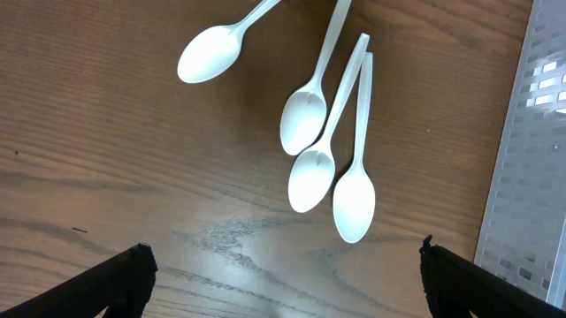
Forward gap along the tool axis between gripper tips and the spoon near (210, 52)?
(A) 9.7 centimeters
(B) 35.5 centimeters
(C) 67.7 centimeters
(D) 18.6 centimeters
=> (D)
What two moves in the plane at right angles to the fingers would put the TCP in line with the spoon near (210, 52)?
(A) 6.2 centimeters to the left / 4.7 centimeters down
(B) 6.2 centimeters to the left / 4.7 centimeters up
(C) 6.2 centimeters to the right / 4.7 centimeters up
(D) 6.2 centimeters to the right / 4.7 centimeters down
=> (B)
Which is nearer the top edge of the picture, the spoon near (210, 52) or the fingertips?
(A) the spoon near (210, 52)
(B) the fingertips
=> (A)
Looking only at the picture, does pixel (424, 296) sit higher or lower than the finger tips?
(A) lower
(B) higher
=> (A)
